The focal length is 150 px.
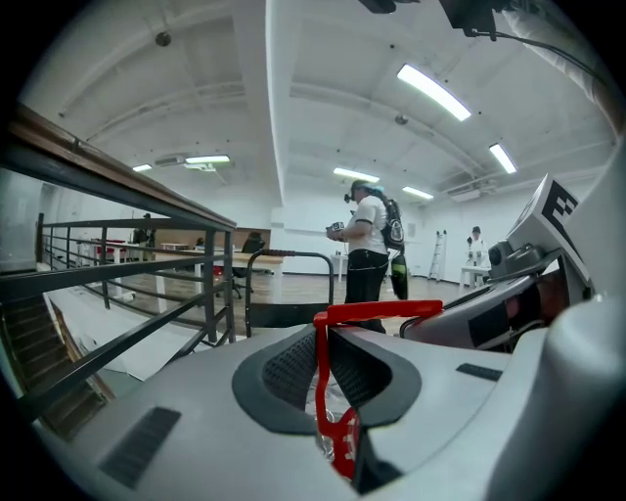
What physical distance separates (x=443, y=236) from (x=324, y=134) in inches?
204.44

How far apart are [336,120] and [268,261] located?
10.219 feet

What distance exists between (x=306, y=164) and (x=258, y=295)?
362.0 cm

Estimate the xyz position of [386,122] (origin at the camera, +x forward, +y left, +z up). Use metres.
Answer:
(2.280, -1.349, 2.576)

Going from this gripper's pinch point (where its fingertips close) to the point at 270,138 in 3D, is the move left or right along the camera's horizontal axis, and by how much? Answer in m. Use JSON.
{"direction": "left", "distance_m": 0.595}

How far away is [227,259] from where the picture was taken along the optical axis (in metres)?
0.88

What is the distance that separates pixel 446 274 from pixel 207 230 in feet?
21.32

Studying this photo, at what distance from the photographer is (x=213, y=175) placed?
3971mm

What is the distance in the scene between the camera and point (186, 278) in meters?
0.88

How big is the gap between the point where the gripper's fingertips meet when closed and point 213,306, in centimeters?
113.8

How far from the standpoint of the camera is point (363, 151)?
3270 millimetres

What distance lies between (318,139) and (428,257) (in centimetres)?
572.1

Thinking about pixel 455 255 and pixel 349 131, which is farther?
pixel 455 255

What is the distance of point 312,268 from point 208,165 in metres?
4.21

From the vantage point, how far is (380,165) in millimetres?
3737

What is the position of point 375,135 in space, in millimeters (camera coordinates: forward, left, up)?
(2693, -1228, 2560)

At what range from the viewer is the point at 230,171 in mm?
4026

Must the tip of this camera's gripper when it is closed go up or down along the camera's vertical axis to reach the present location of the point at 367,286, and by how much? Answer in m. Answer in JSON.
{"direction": "down", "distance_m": 0.231}

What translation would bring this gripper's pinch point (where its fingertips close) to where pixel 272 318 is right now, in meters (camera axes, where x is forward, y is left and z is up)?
(0.664, 0.274, -0.330)

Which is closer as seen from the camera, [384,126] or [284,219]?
[384,126]

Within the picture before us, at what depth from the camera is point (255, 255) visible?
0.81m

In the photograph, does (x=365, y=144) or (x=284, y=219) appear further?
(x=284, y=219)

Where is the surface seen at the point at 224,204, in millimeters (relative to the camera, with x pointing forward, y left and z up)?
(4142, 3030, 1490)

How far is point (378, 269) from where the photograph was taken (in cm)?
113.5

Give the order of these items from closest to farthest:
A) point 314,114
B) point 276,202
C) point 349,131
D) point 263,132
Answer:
point 263,132, point 314,114, point 349,131, point 276,202

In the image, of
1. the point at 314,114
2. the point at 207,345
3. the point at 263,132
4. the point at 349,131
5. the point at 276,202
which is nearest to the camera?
the point at 207,345

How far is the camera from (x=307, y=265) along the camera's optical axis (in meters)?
4.80
